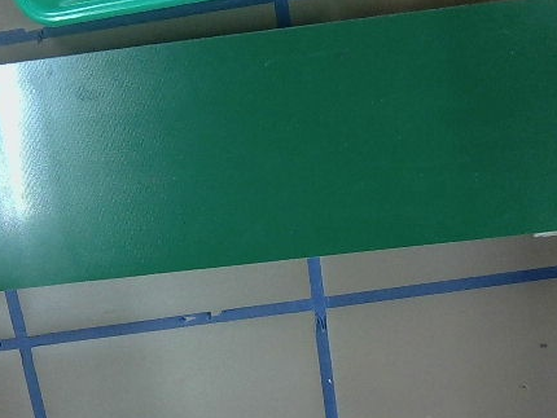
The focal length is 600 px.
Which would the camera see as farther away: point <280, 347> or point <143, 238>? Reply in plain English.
Point <280, 347> sits farther back.

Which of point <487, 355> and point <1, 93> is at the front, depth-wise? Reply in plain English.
Point <1, 93>, I think.

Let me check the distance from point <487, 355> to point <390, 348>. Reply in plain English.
They're about 0.079 metres apart.

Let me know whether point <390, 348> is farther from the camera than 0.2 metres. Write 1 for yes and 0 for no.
1

